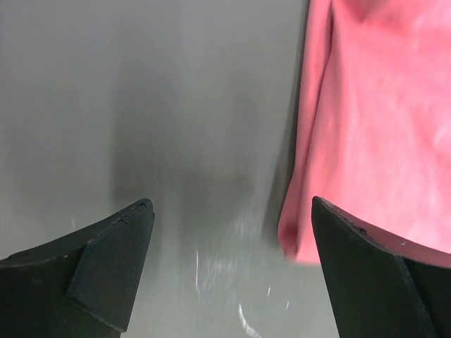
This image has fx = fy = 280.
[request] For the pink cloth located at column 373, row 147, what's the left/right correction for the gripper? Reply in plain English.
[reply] With respect to the gripper tips, the lateral displacement of the pink cloth located at column 373, row 147 is 4.0 in to the right.
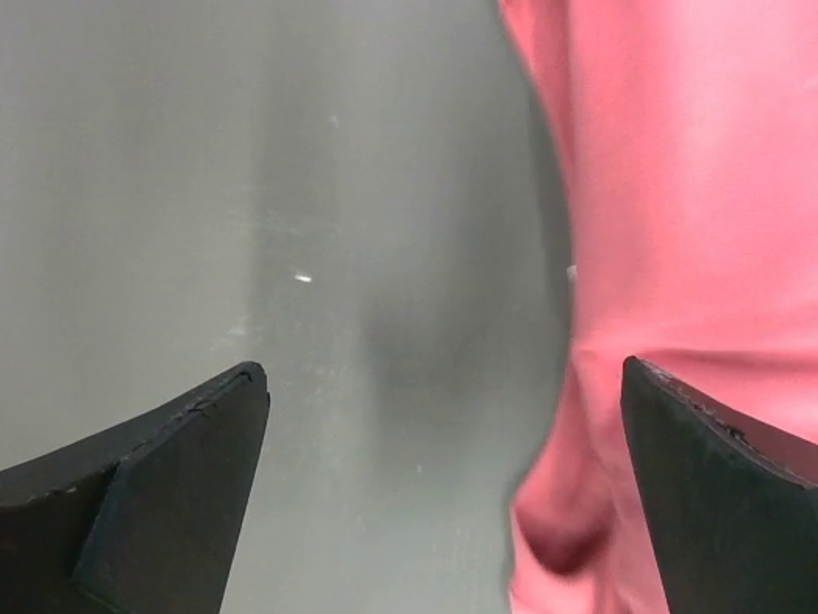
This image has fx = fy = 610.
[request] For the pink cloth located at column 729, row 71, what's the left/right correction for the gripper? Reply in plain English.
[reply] With respect to the gripper tips, the lateral displacement of the pink cloth located at column 729, row 71 is 3.2 in to the right.
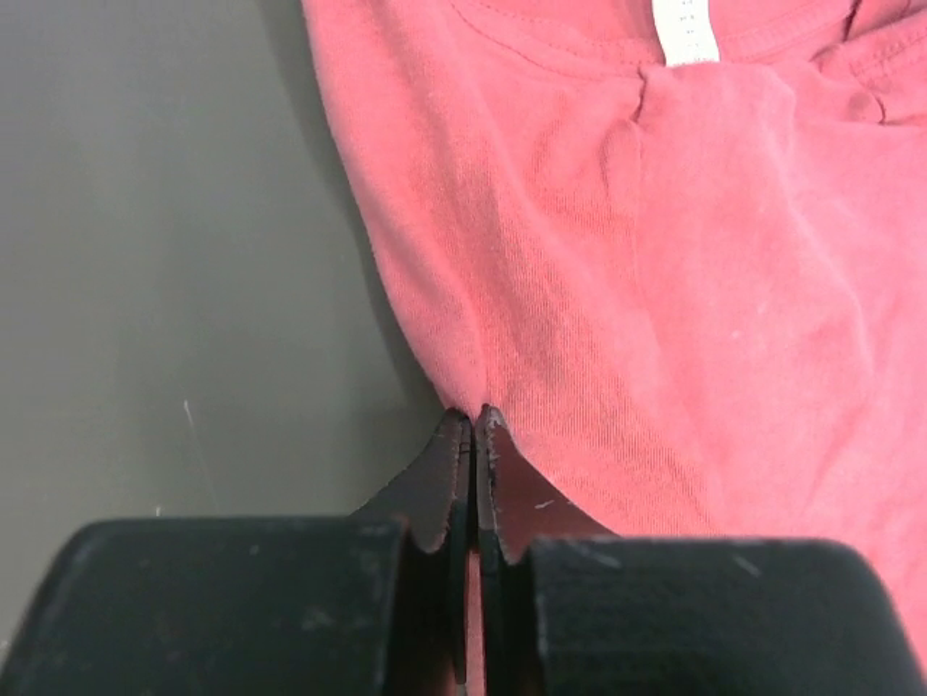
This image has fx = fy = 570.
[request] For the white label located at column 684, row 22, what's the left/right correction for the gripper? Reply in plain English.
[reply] With respect to the gripper tips, the lateral displacement of the white label located at column 684, row 22 is 2.4 in to the right.
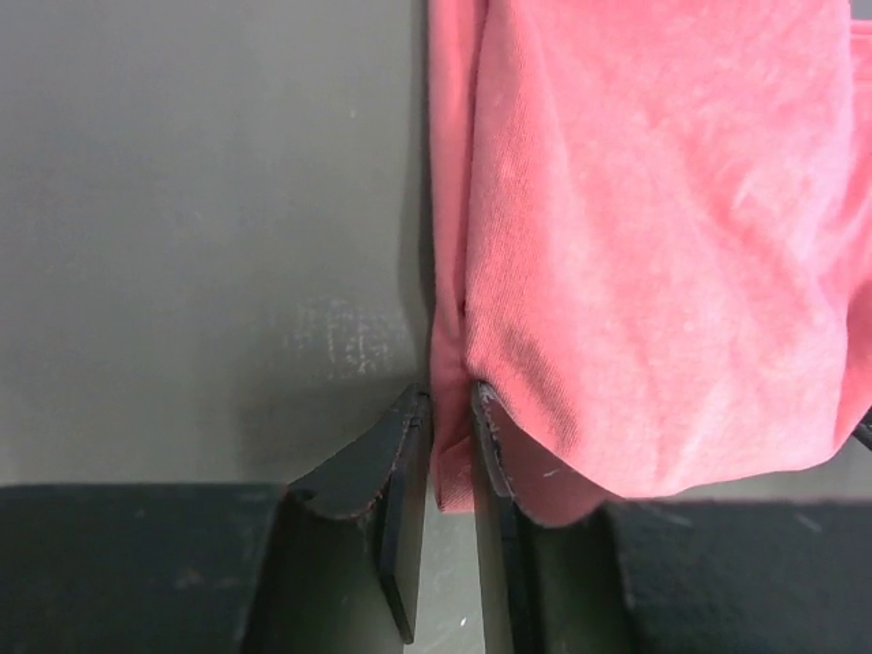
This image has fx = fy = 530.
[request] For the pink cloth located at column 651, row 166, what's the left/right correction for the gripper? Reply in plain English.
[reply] With respect to the gripper tips, the lateral displacement of the pink cloth located at column 651, row 166 is 2.5 in to the right.
